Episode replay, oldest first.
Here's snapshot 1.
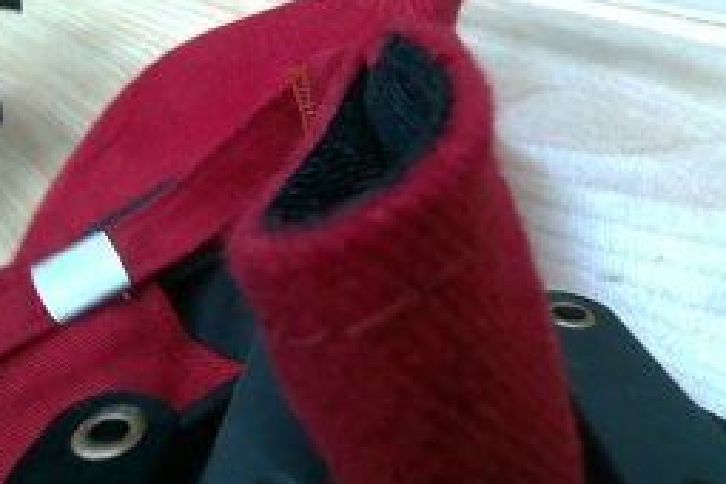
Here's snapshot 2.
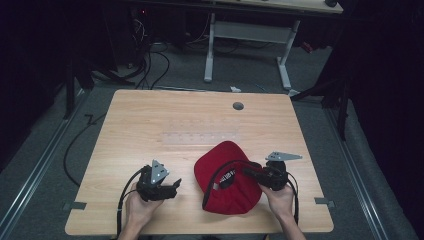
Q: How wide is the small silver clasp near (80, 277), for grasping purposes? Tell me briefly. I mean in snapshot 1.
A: Just about 2.7 centimeters.
